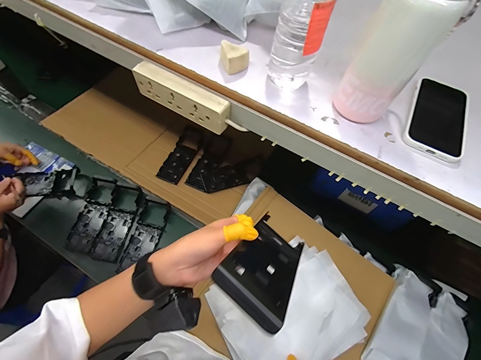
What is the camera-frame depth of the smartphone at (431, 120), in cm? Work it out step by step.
Edges: (450, 85), (429, 155)
Physical span parallel to the image plane ≈ 10.4 cm
Span in the image = √((450 − 429)² + (155 − 85)²) = 73 px
Focal length ≈ 240 px
Depth = focal length × physical span / span in the image = 240 × 10.4 / 73 = 34.2 cm
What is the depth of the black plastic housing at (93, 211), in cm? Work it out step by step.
Edges: (107, 179), (76, 252)
Physical span parallel to the image plane ≈ 23.2 cm
Span in the image = √((107 − 76)² + (252 − 179)²) = 79 px
Depth = focal length × physical span / span in the image = 240 × 23.2 / 79 = 70.5 cm
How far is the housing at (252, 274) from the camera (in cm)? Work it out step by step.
Edges: (303, 242), (243, 310)
Physical span parallel to the image plane ≈ 11.1 cm
Span in the image = √((303 − 243)² + (310 − 242)²) = 91 px
Depth = focal length × physical span / span in the image = 240 × 11.1 / 91 = 29.3 cm
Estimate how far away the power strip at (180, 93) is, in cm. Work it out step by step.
Edges: (131, 69), (226, 120)
Physical span parallel to the image plane ≈ 17.4 cm
Span in the image = √((226 − 131)² + (120 − 69)²) = 108 px
Depth = focal length × physical span / span in the image = 240 × 17.4 / 108 = 38.7 cm
